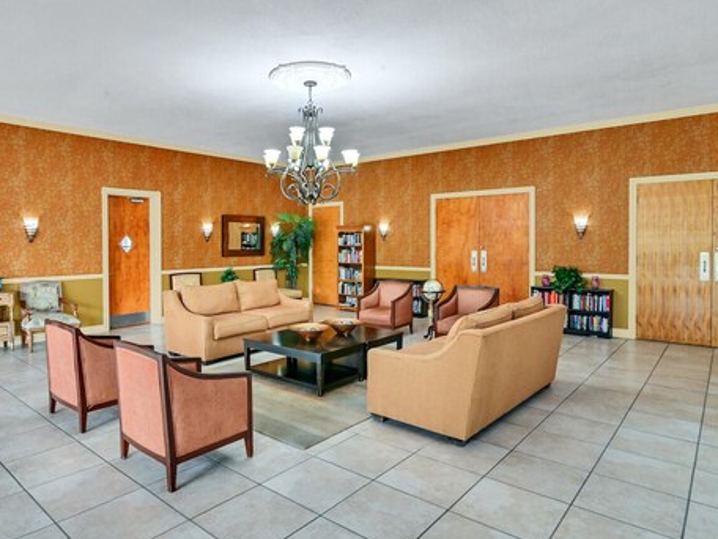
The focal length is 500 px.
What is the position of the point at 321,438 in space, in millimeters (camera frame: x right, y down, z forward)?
(-275, 1210, 3559)

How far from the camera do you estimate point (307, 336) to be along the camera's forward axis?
4975 mm

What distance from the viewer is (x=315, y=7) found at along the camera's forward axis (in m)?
3.43

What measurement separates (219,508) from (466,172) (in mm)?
7159

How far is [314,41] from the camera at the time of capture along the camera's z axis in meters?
3.99

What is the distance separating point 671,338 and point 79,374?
23.5 ft

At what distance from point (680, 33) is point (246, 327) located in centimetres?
491

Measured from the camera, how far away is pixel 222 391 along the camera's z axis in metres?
3.02

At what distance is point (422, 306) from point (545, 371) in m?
4.46

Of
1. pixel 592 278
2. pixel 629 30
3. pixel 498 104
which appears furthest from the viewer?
pixel 592 278

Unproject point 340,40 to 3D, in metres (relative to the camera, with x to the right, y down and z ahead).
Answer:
(-0.16, -1.85, 3.99)

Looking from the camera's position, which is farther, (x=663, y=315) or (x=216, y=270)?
(x=216, y=270)

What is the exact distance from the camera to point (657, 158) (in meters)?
7.03

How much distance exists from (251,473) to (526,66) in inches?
169

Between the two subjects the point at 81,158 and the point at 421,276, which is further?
the point at 421,276

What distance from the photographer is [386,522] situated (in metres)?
2.54

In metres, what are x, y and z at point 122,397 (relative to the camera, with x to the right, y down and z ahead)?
(-1.51, 0.82, 3.03)

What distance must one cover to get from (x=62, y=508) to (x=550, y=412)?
11.7ft

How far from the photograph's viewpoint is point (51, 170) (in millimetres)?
6683

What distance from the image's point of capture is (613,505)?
281cm

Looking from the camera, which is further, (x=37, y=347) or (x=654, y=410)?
(x=37, y=347)

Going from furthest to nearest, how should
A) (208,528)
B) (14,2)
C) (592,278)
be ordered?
(592,278), (14,2), (208,528)

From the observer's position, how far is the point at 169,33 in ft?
12.4
